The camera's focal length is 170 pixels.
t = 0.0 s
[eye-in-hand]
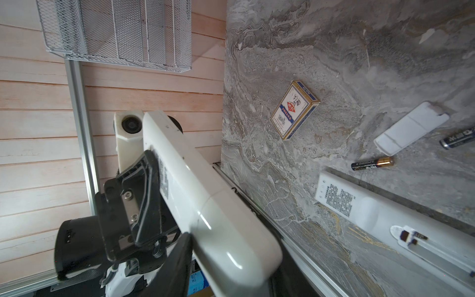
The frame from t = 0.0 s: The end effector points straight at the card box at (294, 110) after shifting 0.13 m to the right and 0.01 m up.
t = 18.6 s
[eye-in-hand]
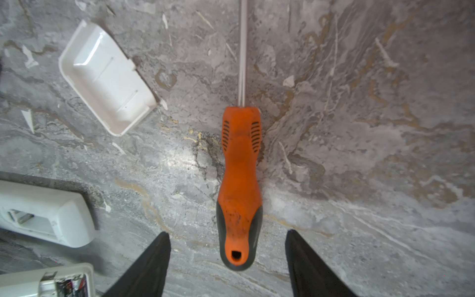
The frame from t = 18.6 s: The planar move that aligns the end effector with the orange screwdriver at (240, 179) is 0.01 m to the right and 0.03 m up.
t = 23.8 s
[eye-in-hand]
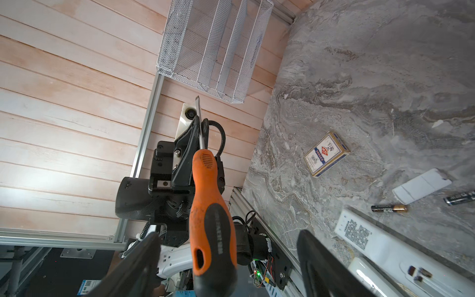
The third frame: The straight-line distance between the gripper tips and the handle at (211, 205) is 0.02 m.
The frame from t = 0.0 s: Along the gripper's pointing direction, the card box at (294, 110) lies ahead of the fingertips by 0.23 m.
